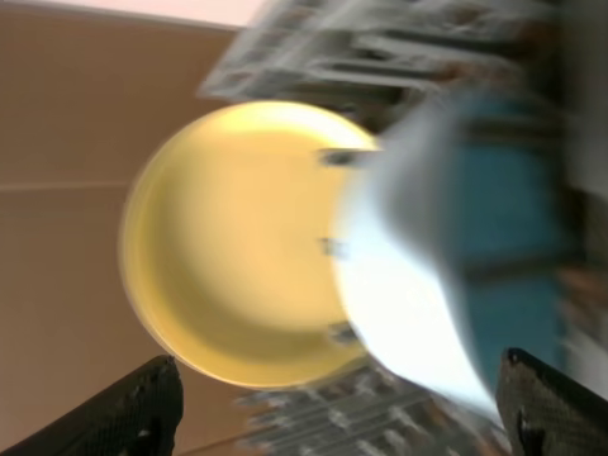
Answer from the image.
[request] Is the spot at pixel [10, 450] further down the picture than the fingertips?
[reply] Yes.
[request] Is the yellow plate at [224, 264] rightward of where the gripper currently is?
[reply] No.
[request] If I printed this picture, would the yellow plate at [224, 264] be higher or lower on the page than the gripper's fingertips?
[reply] Higher.
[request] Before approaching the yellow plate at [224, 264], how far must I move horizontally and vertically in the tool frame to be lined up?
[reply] Left by 7.2 centimetres and down by 7.3 centimetres.
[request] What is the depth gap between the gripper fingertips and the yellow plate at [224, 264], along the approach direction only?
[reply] About 17.1 centimetres.
